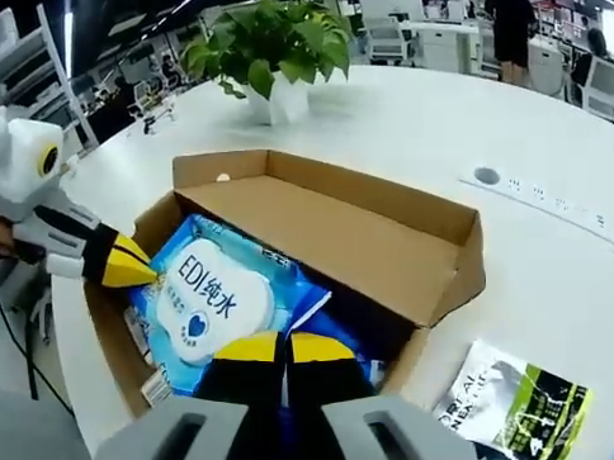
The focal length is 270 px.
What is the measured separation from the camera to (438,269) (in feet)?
0.619

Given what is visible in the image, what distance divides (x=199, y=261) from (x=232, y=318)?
0.199ft

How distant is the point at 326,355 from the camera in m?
0.091

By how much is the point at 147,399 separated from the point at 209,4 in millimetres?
7109

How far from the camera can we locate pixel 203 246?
0.620ft

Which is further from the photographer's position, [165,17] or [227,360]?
[165,17]

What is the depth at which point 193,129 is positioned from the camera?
726 millimetres

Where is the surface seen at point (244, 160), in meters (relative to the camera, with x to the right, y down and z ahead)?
(-0.087, -0.097, 0.357)

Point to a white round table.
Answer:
(537, 243)

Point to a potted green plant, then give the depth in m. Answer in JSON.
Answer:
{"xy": [270, 43], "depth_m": 0.418}

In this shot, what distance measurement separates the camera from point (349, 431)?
0.164ft

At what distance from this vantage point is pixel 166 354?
0.477 ft

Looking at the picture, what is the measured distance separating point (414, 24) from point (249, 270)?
3.321 metres

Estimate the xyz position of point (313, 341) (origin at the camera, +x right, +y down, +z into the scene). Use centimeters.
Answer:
(0.3, 4.5, 10.2)

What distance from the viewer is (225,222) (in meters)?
0.223

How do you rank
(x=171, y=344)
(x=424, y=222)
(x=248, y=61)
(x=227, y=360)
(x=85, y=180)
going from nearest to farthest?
(x=227, y=360), (x=171, y=344), (x=424, y=222), (x=248, y=61), (x=85, y=180)

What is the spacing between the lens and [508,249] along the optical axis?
233mm

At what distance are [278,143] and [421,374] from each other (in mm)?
460

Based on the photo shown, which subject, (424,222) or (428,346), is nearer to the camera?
(428,346)
